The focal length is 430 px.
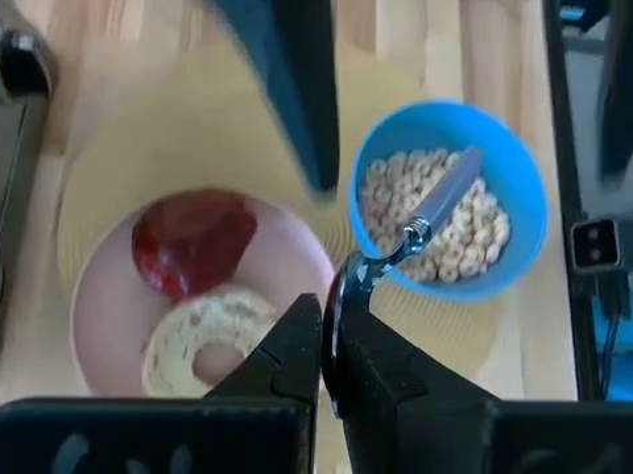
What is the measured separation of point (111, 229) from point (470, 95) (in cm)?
35.4

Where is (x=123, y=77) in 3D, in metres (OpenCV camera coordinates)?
(-0.171, -0.141, 0.366)

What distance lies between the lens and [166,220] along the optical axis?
0.273 meters

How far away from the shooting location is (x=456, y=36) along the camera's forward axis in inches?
17.49

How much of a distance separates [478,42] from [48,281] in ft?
1.506

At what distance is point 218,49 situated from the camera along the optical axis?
387mm

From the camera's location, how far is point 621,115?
94 mm

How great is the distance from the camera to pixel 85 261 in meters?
0.323

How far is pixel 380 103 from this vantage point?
0.406 meters

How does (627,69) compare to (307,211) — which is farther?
(307,211)

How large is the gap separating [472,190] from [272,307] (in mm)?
189

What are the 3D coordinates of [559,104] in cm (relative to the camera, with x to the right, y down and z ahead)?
(24.7, -13.5, 44.9)

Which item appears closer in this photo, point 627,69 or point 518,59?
point 627,69

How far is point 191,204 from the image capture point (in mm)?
285

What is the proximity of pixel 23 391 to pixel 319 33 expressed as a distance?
32.5 centimetres

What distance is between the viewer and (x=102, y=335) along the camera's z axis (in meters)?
0.300

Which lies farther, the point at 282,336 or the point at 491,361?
the point at 491,361
